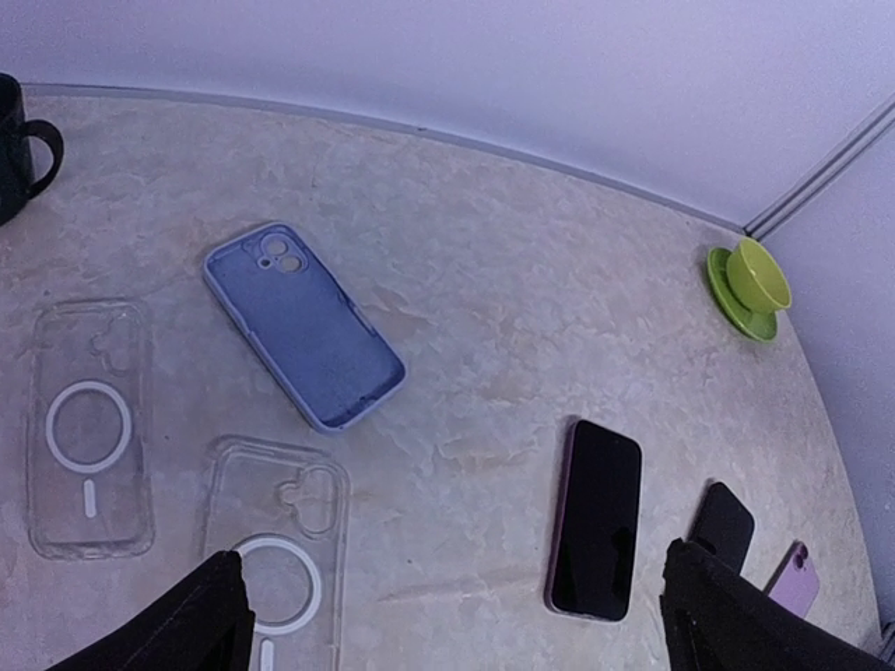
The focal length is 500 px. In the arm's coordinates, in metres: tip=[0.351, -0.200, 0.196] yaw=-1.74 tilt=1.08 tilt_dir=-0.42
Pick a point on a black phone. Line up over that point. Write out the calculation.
Black phone: at (597, 502)
Spot straight below the gripper: (311, 599)
Gap right in the picture ≈ 0.198 m
Gap up in the picture ≈ 0.069 m
Picture right, in the arm's axes = (cos(yaw), sin(yaw)) = (cos(-1.74), sin(-1.74)) = (-0.168, -0.986)
Picture up, in the arm's axes = (-sin(yaw), cos(yaw)) = (0.986, -0.168)
Move = gap right × picture right + gap up × picture up = 0.198 × (-0.168, -0.986) + 0.069 × (0.986, -0.168) = (0.035, -0.207) m
Goal = tip + move = (0.351, -0.200) + (0.035, -0.207) = (0.386, -0.407) m
Distance to move = √(0.035² + (-0.207)²) = 0.210 m
Already lined up (within 0.02 m)? 0.210 ≥ 0.02, so no
